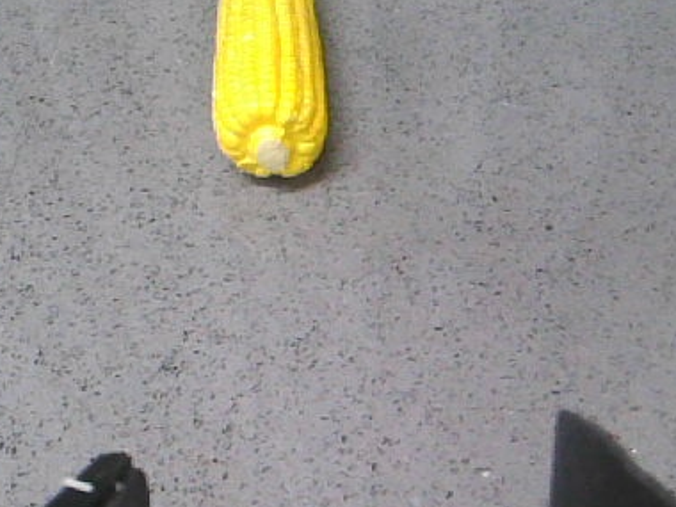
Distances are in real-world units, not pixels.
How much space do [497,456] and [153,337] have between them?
0.137m

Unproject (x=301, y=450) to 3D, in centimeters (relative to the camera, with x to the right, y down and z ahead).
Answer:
(-1.3, 7.0, 30.9)

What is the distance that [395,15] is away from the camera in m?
0.475

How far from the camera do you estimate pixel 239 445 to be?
0.310 meters

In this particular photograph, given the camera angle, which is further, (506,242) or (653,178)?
(653,178)

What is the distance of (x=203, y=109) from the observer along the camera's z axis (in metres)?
0.426

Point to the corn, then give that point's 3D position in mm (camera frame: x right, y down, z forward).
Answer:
(267, 48), at (-30, -88, 381)

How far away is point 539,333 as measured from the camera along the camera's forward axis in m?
0.342

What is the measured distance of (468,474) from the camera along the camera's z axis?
11.95 inches

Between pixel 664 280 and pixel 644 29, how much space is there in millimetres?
171

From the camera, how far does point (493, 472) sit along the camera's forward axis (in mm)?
304

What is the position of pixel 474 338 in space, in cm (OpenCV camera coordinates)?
(5.3, 3.3, 34.0)

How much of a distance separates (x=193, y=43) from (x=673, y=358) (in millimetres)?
281

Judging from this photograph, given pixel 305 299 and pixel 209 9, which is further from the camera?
pixel 209 9

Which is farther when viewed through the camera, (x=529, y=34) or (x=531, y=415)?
(x=529, y=34)

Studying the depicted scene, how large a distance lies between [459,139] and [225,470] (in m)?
0.194

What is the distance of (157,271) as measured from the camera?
36.0cm

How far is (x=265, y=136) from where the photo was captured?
14.24 inches
